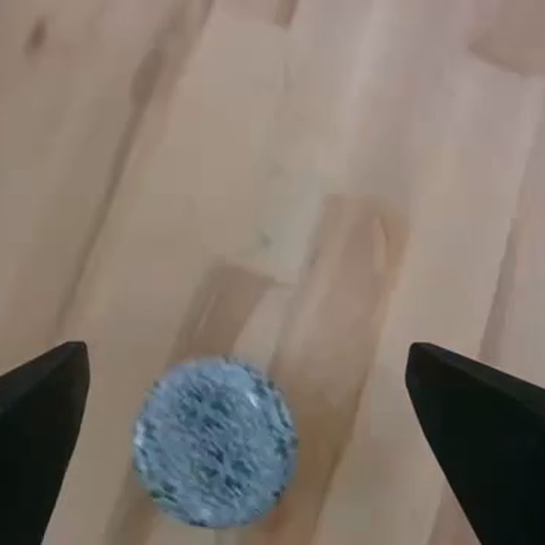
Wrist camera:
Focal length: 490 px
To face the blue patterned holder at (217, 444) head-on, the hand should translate 0.2 inches left and 2.6 inches down.
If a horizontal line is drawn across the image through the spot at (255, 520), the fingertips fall above it.
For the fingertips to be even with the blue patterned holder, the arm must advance 2.1 inches.
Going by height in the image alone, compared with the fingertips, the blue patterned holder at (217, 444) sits lower.
